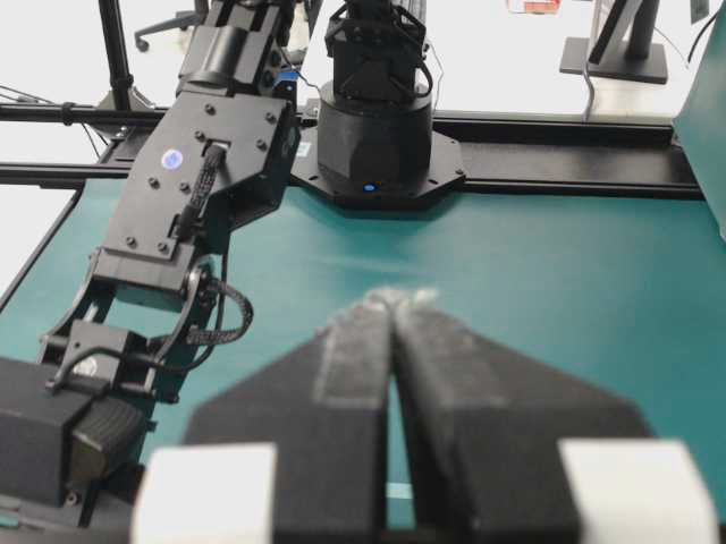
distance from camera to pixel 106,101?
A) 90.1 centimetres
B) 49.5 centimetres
A
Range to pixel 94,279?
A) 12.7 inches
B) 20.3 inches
A
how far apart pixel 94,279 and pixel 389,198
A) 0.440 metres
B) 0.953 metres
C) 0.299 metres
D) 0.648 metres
A
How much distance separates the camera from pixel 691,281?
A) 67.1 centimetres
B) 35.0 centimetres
A
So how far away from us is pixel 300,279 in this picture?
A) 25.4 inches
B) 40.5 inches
A
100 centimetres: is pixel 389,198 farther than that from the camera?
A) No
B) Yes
A
